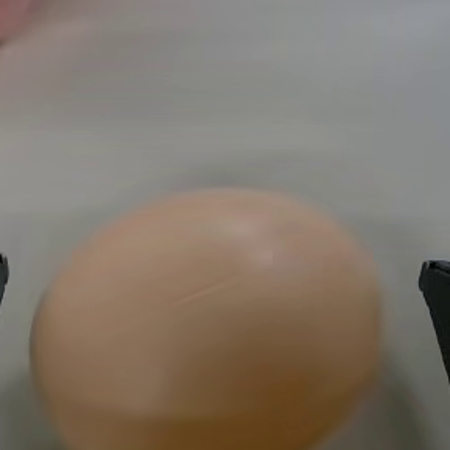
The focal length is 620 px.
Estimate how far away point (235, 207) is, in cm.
9.6
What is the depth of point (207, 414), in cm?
8.0
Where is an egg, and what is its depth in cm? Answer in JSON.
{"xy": [206, 337], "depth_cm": 8.2}
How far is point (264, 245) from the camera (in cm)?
9.0
